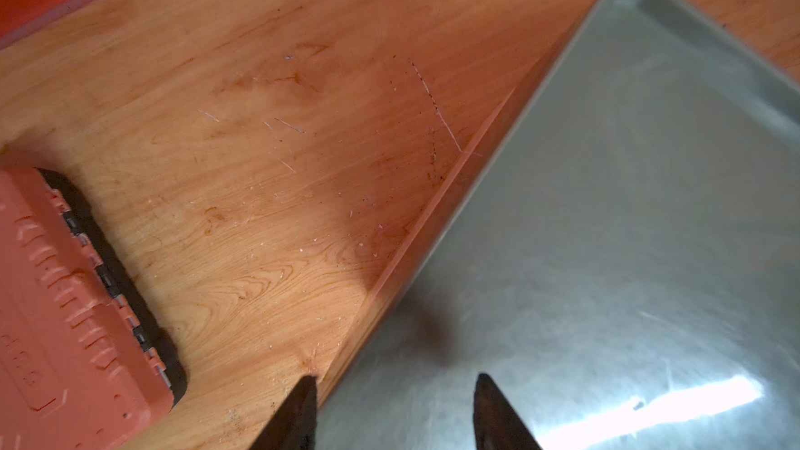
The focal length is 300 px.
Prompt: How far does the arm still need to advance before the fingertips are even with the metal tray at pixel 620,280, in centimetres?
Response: The forward offset of the metal tray at pixel 620,280 from the gripper's fingertips along the gripper's axis is 2.4 cm.

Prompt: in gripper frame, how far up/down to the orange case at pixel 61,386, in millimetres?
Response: The up/down move of the end effector in its own frame that lines it up with the orange case at pixel 61,386 is 169 mm down.

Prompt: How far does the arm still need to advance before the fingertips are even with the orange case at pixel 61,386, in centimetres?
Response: The forward offset of the orange case at pixel 61,386 from the gripper's fingertips along the gripper's axis is 12.4 cm.

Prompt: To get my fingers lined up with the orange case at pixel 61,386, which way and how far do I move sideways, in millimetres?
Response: The arm's lateral step to align the jaws with the orange case at pixel 61,386 is 308 mm to the left.

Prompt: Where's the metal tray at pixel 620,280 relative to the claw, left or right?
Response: To line up with the metal tray at pixel 620,280, the gripper must shift right.

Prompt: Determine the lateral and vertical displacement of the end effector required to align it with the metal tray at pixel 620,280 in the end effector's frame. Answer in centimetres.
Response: The sideways and vertical offset from the gripper's axis to the metal tray at pixel 620,280 is 7.9 cm to the right and 2.2 cm up.

